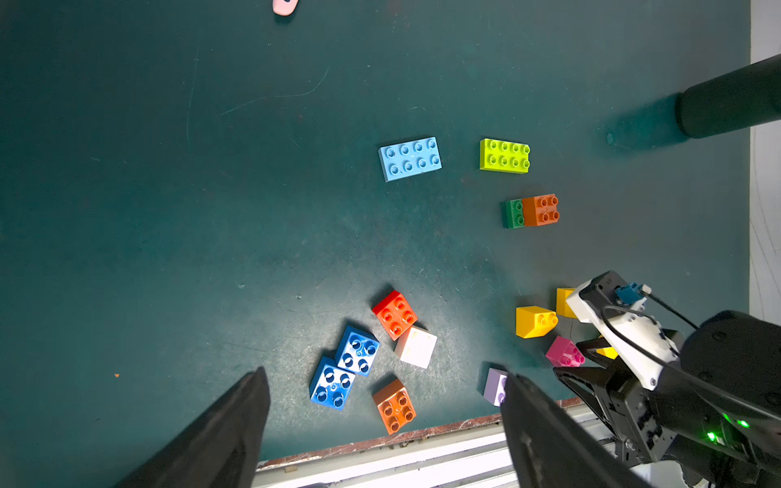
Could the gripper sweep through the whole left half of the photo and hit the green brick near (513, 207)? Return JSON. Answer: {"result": "no"}
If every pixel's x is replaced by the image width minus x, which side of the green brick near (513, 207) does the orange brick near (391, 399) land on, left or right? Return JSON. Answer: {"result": "right"}
